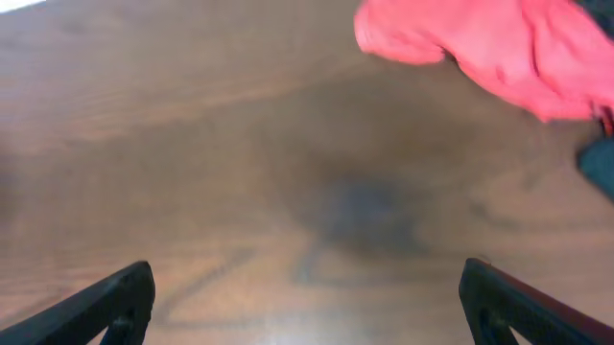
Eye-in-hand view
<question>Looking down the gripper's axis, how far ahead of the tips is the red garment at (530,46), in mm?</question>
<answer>It's 259 millimeters.</answer>
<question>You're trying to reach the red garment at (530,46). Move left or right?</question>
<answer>Right, that's it.</answer>
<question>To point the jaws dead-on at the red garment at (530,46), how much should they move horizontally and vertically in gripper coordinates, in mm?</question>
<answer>Move 222 millimeters right and 57 millimeters up.</answer>
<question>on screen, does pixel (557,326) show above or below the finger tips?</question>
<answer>In the frame, pixel (557,326) is below the finger tips.</answer>
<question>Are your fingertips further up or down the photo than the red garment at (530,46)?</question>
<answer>In the photo, the fingertips appear further down.</answer>
